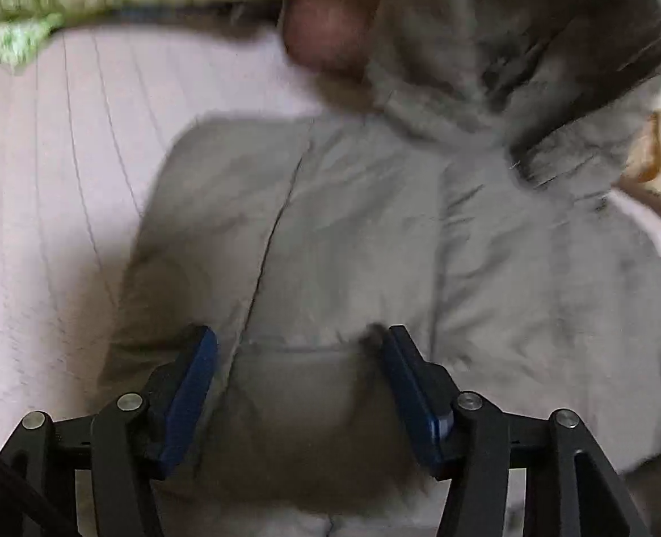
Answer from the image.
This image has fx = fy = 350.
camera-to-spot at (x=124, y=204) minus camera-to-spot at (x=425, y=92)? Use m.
-0.035 m

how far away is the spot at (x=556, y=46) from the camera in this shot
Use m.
0.210 m

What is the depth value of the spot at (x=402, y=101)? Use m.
0.231 m

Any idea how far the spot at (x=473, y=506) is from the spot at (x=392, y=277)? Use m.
0.090 m

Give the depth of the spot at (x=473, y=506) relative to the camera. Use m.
0.050 m

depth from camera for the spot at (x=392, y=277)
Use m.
0.129 m

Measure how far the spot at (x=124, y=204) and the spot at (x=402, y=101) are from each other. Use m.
0.204 m

